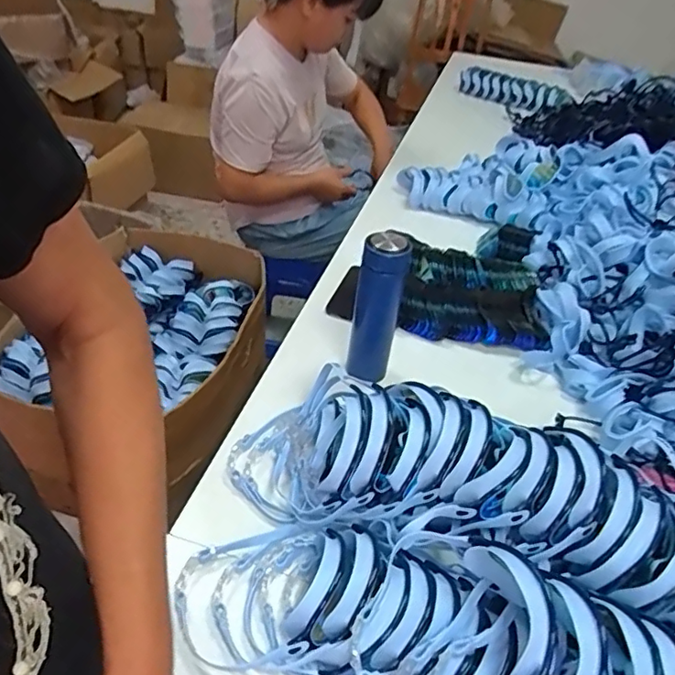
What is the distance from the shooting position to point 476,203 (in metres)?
1.421

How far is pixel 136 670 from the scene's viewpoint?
13.00 inches

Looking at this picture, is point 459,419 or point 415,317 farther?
point 415,317

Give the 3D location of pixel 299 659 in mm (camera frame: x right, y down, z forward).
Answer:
(-37, 318, 540)

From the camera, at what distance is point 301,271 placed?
5.986 feet

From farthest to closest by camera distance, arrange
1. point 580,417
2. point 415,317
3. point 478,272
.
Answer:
point 478,272 > point 415,317 > point 580,417

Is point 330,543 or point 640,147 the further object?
point 640,147

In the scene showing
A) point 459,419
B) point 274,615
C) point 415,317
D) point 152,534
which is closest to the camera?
point 152,534

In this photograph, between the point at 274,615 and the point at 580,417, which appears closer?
the point at 274,615

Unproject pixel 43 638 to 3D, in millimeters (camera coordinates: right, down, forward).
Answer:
(-170, 174, 309)

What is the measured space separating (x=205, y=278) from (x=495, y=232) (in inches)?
25.02

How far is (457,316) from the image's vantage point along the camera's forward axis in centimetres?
104.0

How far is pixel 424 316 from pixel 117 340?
726mm

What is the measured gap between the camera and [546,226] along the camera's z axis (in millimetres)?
1336

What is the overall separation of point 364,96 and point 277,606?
1.681 m

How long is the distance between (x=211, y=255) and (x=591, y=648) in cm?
101.9

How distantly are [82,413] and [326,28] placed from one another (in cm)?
133.9

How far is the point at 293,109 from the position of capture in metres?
1.537

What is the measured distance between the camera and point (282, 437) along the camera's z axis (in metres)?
0.782

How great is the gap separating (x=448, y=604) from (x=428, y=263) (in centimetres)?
73.8

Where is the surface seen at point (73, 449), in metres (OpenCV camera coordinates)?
(-0.175, 0.074, 0.371)

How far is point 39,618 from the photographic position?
1.007ft

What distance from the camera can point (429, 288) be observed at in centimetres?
112.3
